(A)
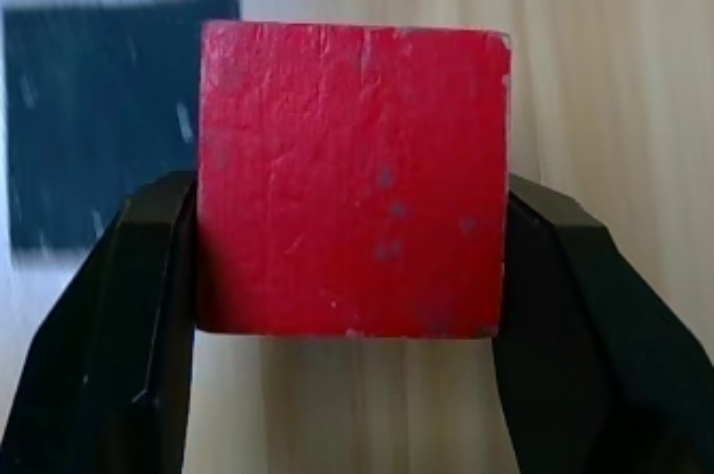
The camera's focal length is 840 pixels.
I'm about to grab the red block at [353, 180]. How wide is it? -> Close to 1.6 inches.
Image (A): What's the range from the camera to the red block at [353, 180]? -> Around 4.5 inches.
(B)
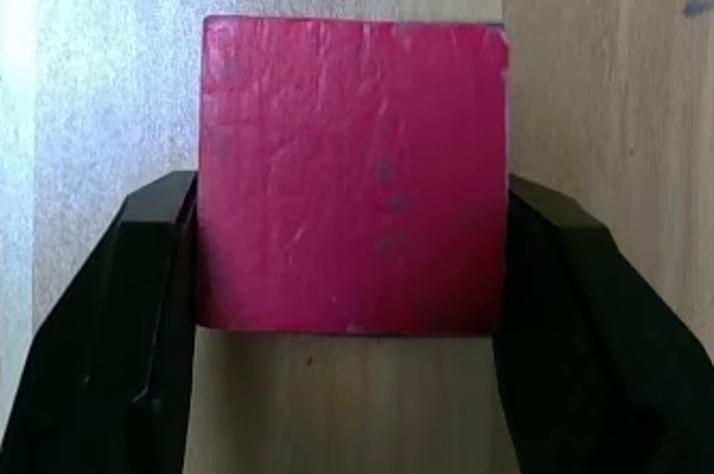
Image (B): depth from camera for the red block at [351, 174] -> The camera is 4.4 inches from the red block at [351, 174].
